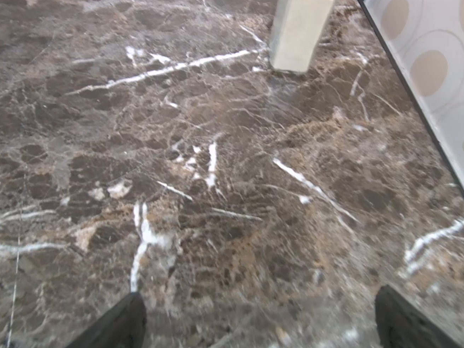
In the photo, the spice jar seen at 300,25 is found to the right of the gripper.
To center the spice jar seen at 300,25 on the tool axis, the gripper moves 3.5 cm to the right and 9.8 cm up.
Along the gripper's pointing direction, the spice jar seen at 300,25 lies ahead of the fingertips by 17.8 cm.
